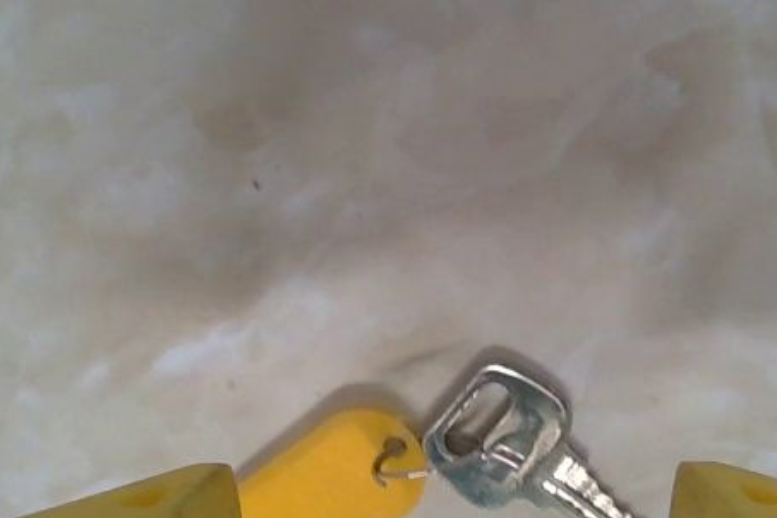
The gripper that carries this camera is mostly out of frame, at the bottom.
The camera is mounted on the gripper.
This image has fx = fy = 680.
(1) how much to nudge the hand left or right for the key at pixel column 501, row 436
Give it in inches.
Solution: The arm's lateral step to align the jaws with the key at pixel column 501, row 436 is 0.3 inches right.
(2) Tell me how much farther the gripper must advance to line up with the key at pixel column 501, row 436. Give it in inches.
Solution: The remaining forward travel before the fingers are even with the key at pixel column 501, row 436 is 0.9 inches.
